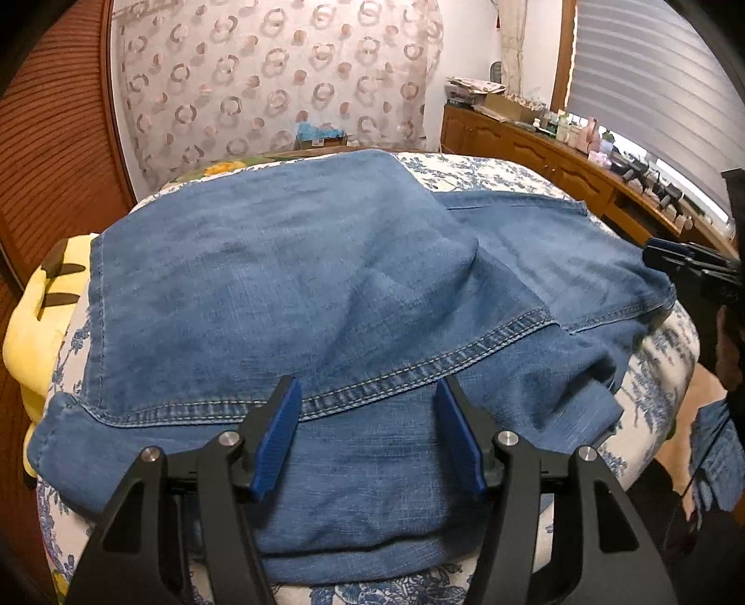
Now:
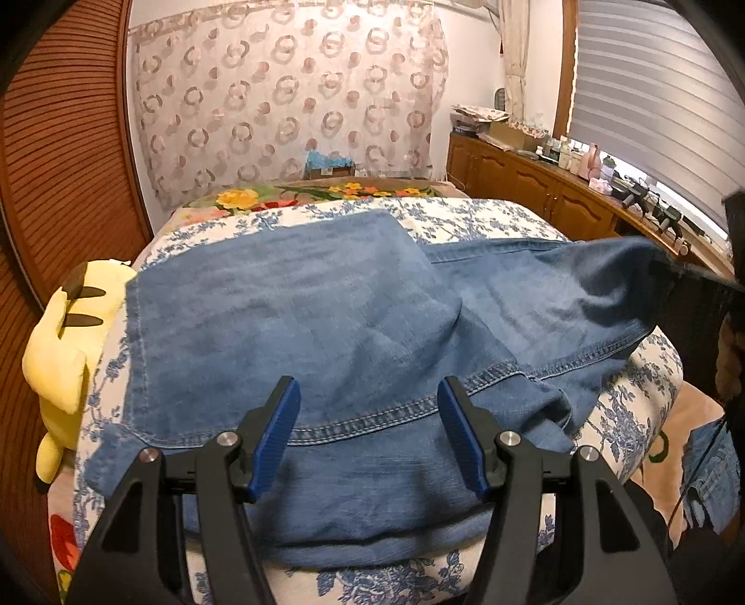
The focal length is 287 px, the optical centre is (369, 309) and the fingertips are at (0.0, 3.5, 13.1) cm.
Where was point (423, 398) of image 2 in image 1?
[440, 354]
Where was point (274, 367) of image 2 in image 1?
[250, 321]
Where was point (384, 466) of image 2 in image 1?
[393, 446]
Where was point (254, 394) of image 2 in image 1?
[224, 355]
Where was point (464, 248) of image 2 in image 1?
[470, 198]
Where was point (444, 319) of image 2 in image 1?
[459, 259]
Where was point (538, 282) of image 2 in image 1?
[551, 236]
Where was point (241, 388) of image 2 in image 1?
[208, 348]
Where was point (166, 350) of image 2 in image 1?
[128, 309]
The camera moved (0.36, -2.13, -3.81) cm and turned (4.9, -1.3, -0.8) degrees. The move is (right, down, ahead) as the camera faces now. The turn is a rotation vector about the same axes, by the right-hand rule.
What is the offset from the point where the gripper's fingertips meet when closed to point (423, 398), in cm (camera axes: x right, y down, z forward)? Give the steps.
Match in image 1: (440, 354)
Lens distortion: small
Without the rotation = (440, 354) rotated by (-4.9, 1.3, 0.8) degrees = (447, 381)
Disparity in x = 447 - 423 = 24 px
Pixels from centre = 447 - 369 = 78 px
Depth = (focal length * move right - pixels from centre * move ahead) / disparity = (287 * 0.36 - 78 * (-3.81)) / 24 = (103.32 - (-297.18)) / 24 = 400.5 / 24 = 16.7 cm
Right of the camera ~ 3.3 cm
Down from the camera ~ 5.4 cm
Offset = (right, down, depth) - fingertips = (3.3, 5.4, 16.7) - (0.0, 3.5, 13.1) = (3.3, 1.9, 3.6) cm
Between the fingers? no
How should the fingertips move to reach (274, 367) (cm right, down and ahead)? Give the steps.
Match in image 1: (250, 321)
Lens distortion: too large to triangulate
Estimated depth ~ 17.6 cm
Right of the camera ~ -6.2 cm
Down from the camera ~ 3.8 cm
Offset = (right, down, depth) - fingertips = (-6.2, 3.8, 17.6) - (0.0, 3.5, 13.1) = (-6.2, 0.3, 4.5) cm
Between the fingers? no
